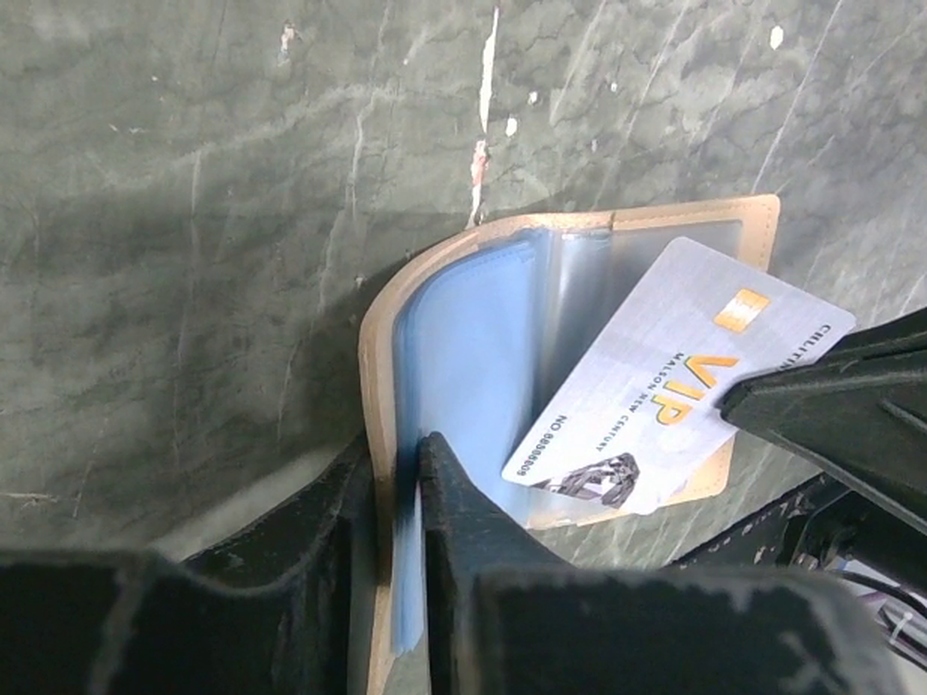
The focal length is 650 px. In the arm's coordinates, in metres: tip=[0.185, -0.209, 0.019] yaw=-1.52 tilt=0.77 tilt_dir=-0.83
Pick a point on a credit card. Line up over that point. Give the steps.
Credit card: pixel (714, 323)
Going straight down, the gripper lands at: (364, 412)
Gap right in the image ≈ 0.074 m
Gap up in the image ≈ 0.021 m
Image right, in the arm's axes = (cos(yaw), sin(yaw)) = (cos(-1.52), sin(-1.52)) = (0.051, -0.999)
Image up, in the arm's axes = (-sin(yaw), cos(yaw)) = (0.999, 0.051)
Move = gap right × image right + gap up × image up = 0.074 × (0.051, -0.999) + 0.021 × (0.999, 0.051) = (0.025, -0.073) m
Goal = tip + move = (0.185, -0.209) + (0.025, -0.073) = (0.210, -0.282) m
Distance to move = √(0.025² + (-0.073)²) = 0.077 m
Lined up before moving (within 0.02 m)? 0.077 ≥ 0.02, so no
